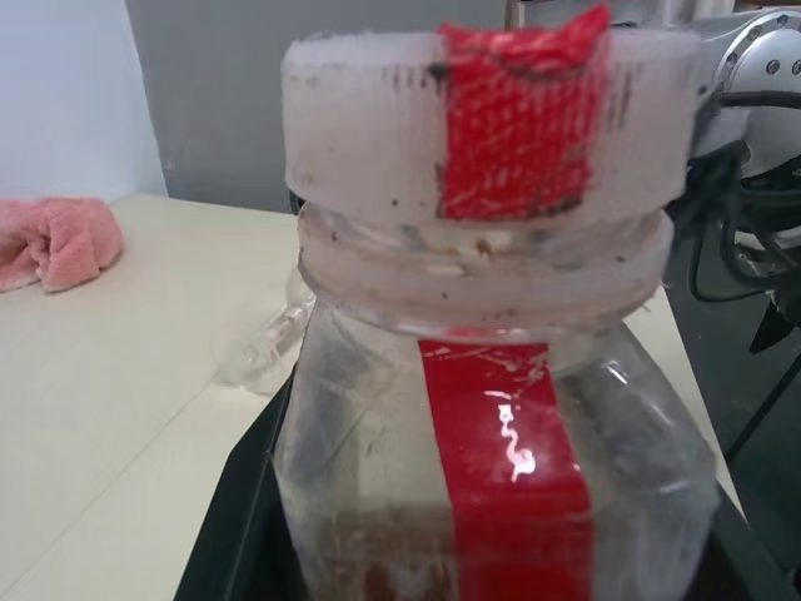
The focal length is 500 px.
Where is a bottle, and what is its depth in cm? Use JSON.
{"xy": [446, 172], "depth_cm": 6.8}
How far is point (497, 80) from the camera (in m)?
0.062
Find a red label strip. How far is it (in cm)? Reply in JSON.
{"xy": [527, 88], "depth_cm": 6.2}
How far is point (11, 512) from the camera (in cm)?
29.0
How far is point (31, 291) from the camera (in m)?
0.518
